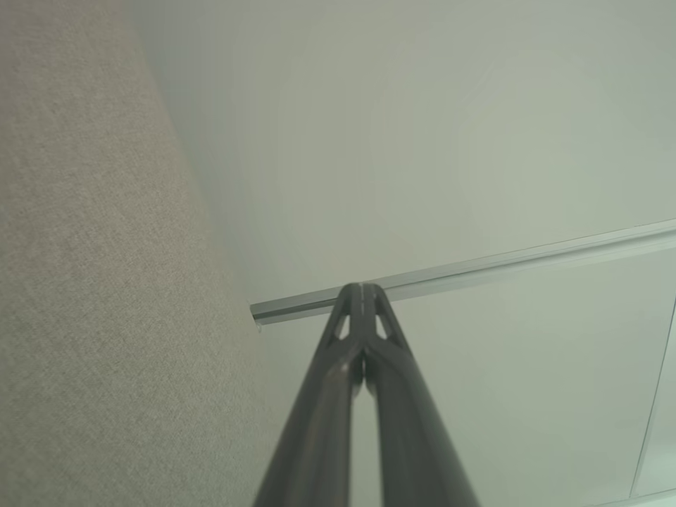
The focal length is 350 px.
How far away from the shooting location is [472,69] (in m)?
0.603

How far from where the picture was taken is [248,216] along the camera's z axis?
0.712 metres

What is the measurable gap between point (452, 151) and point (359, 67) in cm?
22.8

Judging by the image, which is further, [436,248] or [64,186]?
[436,248]

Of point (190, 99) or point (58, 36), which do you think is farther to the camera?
point (190, 99)

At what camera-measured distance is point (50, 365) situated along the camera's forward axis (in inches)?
6.82

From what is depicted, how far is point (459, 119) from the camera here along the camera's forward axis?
635mm

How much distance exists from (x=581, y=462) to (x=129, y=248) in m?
1.348

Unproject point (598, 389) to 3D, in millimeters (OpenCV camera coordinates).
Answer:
(734, 384, 873)

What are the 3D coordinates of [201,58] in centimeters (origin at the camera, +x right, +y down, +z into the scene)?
(-23.0, -33.1, 60.7)

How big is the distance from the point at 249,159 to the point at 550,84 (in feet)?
1.893

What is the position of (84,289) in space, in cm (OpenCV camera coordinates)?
(-14.3, 2.0, 20.4)

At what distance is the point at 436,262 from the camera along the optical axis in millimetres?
747

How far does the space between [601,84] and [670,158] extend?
9.32 inches

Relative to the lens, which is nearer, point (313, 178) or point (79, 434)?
point (79, 434)

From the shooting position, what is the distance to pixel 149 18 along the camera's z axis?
585mm

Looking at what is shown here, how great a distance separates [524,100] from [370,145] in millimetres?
300

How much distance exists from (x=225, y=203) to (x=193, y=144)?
0.120 metres

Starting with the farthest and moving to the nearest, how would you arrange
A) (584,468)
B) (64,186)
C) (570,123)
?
(584,468) → (570,123) → (64,186)

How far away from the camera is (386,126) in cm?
64.3

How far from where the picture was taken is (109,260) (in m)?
0.229

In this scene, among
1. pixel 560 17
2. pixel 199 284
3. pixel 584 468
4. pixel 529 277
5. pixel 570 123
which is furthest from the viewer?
pixel 584 468

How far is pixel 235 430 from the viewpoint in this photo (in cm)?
32.7
